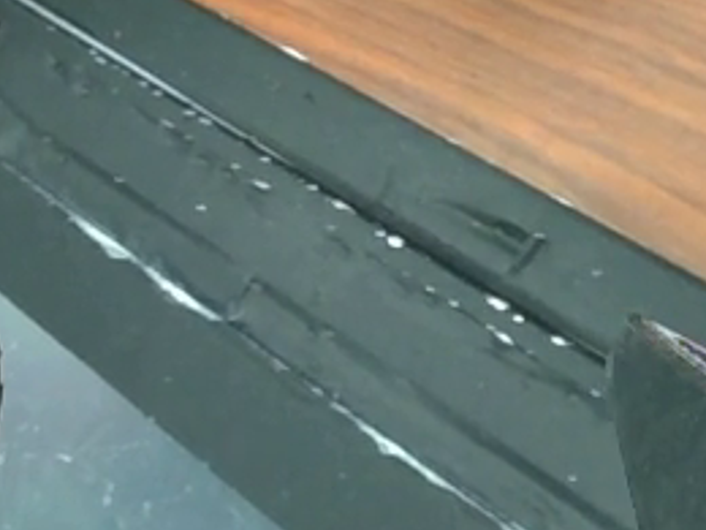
* **camera proximity pixel (96, 53) vs pixel (490, 525):** pixel (490, 525)
* **straight-line distance pixel (596, 520) to pixel (490, 525):** 3.4 centimetres
* **closer to camera (pixel (596, 520) vs pixel (191, 99)):** pixel (596, 520)
